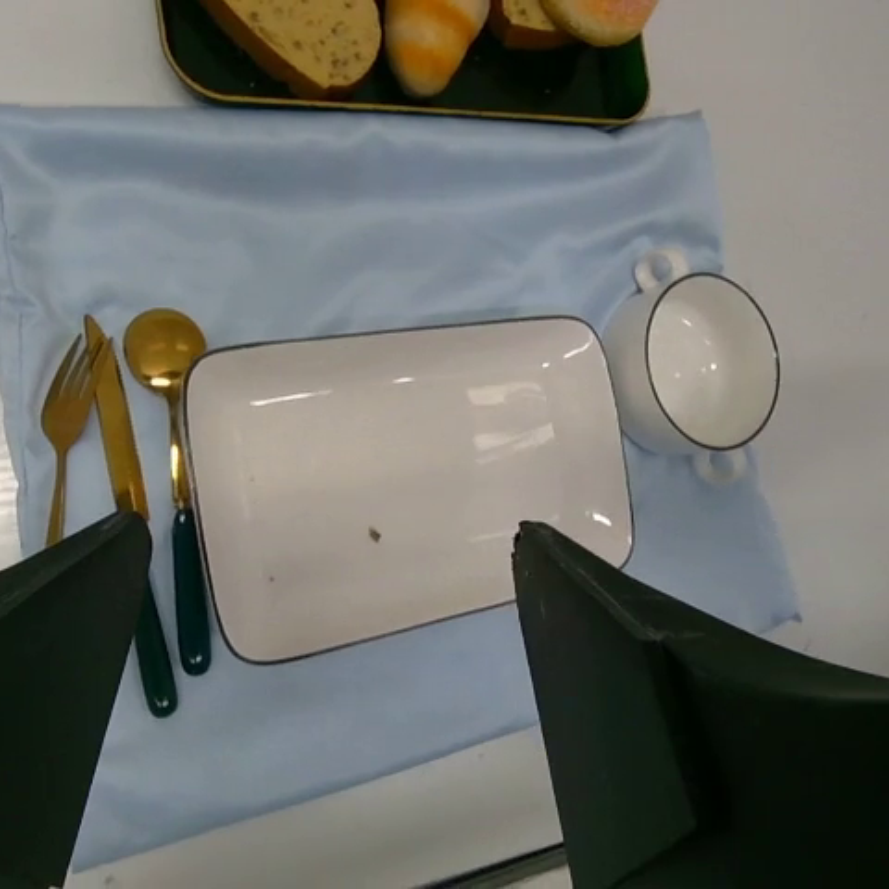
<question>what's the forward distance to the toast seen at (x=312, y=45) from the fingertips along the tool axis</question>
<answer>12.7 inches forward.</answer>
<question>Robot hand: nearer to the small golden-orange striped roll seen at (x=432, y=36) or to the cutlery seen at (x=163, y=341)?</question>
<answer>Closer one's the cutlery.</answer>
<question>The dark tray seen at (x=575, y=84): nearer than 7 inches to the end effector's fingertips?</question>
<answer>No.</answer>
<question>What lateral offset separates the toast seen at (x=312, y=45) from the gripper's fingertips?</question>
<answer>0.8 inches to the left, approximately.</answer>
